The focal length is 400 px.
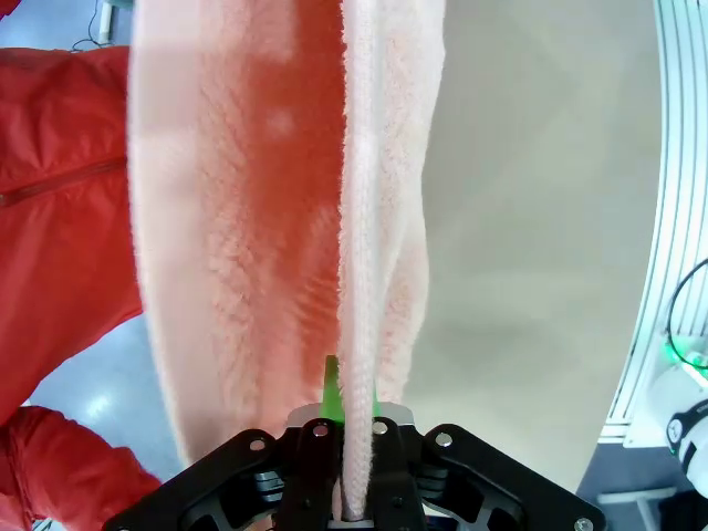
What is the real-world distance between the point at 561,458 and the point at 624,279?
284 millimetres

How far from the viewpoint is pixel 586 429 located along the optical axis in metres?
0.48

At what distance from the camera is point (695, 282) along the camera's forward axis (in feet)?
1.65

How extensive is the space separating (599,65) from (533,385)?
0.41m

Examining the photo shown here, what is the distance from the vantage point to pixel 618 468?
4.927ft

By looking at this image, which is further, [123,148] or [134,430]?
[134,430]

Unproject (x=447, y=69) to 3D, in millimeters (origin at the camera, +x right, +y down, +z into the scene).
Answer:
(105, -226, 400)

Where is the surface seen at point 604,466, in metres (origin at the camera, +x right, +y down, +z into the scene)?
(1.222, 0.945, 1.517)

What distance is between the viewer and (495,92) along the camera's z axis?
0.40m

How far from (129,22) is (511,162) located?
189.8cm

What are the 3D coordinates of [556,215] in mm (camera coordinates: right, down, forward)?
(233, -65, 416)

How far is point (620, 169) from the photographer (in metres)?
0.38

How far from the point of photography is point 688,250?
49.5 centimetres

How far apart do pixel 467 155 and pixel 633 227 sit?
221 mm

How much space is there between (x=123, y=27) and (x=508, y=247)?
1.97m

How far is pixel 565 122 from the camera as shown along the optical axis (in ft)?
1.26

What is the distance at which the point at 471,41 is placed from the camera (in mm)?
384

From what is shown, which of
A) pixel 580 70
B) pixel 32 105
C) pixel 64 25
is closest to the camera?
pixel 32 105

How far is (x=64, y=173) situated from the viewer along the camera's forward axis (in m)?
0.33

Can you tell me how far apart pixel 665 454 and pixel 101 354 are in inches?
122.03

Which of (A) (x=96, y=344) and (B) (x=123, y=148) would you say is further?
(A) (x=96, y=344)

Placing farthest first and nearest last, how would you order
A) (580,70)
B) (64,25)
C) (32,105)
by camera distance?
(64,25), (580,70), (32,105)
